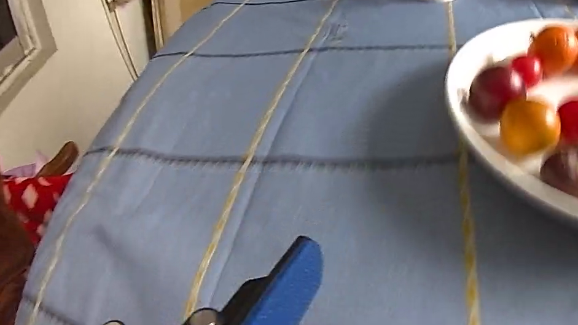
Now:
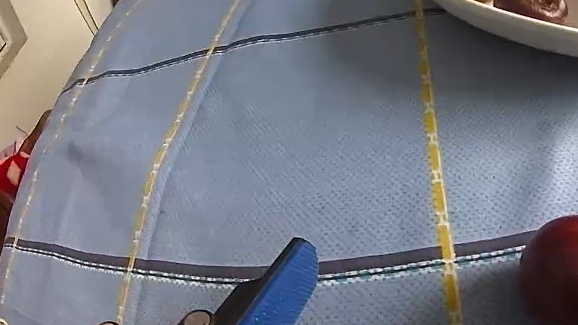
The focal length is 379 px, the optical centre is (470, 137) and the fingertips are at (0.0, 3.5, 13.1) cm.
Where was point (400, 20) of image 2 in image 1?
[444, 167]
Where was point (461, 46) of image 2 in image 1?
[504, 207]
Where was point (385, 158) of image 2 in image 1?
out of view
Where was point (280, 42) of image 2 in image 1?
[321, 171]
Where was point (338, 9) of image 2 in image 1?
[380, 137]
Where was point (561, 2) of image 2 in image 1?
out of view
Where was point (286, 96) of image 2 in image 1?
[329, 242]
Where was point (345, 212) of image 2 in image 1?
out of view
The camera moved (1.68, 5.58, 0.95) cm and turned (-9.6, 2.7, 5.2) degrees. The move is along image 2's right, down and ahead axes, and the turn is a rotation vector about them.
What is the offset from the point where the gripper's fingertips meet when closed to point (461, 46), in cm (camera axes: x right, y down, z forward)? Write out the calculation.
Match in image 1: (504, 207)
Lens distortion: small
Without the rotation = (504, 207) rotated by (9.6, -2.7, -5.2) degrees = (489, 140)
Shift in y = 140 − 46 = 94 px
Pixels from centre = 140 − 137 = 3 px
Depth = (focal length × move down − pixels from centre × move ahead) ÷ shift = (379 × 5.58 − 3 × 0.95) ÷ 94 = (2114.82 − 2.85) ÷ 94 = 2111.97 ÷ 94 = 22.5 cm
Right of the camera = (x − centre x) × depth ÷ focal length = (461 − 470) × 22.5 ÷ 379 = -0.5 cm
Down from the camera = (y − centre y) × depth ÷ focal length = (46 − 137) × 22.5 ÷ 379 = -5.4 cm
From the fingertips = (right, down, depth) − fingertips = (-0.5, -5.4, 22.5) − (0.0, 3.5, 13.1) = (-0.5, -8.9, 9.4) cm
If I closed now, would that point be between the fingertips? no
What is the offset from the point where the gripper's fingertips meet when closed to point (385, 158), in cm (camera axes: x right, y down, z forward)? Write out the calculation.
Match in image 1: out of view, so can't triangulate
Depth by eye ≈ 16.7 cm
Right of the camera = (x − centre x) × depth ÷ focal length = (385 − 470) × 16.7 ÷ 379 = -3.7 cm
Down from the camera = (y − centre y) × depth ÷ focal length = (158 − 137) × 16.7 ÷ 379 = 0.9 cm
From the fingertips = (right, down, depth) − fingertips = (-3.7, 0.9, 16.7) − (0.0, 3.5, 13.1) = (-3.7, -2.6, 3.6) cm
If I closed now, would that point be between the fingertips? no
